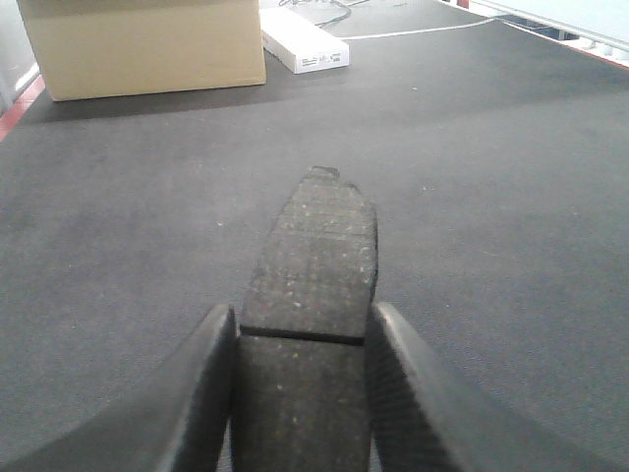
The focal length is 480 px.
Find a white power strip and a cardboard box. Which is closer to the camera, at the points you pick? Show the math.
White power strip: pixel (305, 48), depth ≈ 112.3 cm
Cardboard box: pixel (103, 48), depth ≈ 96.8 cm
Compare the depths: 96.8 < 112.3
Answer: cardboard box
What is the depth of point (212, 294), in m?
0.484
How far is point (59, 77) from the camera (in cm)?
98.1
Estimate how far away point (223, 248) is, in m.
0.549
